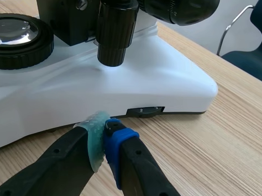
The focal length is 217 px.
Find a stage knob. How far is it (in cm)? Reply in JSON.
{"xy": [111, 33], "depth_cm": 14.6}
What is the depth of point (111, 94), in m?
0.200
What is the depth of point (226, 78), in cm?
33.3
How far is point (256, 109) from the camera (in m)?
0.297
